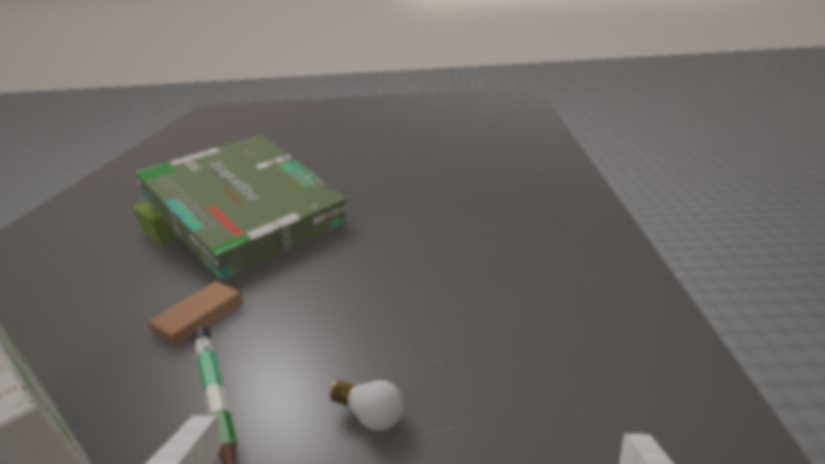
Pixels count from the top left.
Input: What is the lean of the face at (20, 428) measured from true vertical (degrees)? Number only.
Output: 1
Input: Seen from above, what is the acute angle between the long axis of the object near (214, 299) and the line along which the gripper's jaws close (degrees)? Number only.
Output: 58
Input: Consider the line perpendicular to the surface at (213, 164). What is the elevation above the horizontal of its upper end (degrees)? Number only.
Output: 75
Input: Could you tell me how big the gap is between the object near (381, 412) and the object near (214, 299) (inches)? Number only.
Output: 4.8
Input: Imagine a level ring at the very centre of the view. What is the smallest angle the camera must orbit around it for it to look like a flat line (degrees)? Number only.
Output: 28
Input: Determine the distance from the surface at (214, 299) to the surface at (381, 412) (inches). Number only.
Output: 6.6
